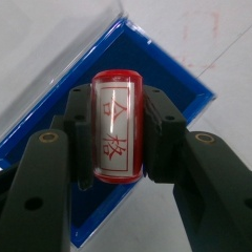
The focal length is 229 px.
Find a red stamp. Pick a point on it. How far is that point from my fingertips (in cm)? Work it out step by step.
Where the fingertips would meet: at (108, 116), depth: about 10.8 cm
Red stamp: at (115, 130), depth: about 9.6 cm
Forward = object depth - fingertip depth = 9.6 - 10.8 = -1.2 cm
Right of the fingertips: about 0.3 cm
Down from the fingertips: about 0.7 cm
Distance = sqrt(forward^2 + right^2 + down^2) = sqrt((-1.2)^2 + 0.3^2 + 0.7^2) = 1.4 cm
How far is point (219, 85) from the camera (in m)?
0.166
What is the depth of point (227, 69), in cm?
16.6
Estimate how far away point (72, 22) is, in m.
0.171
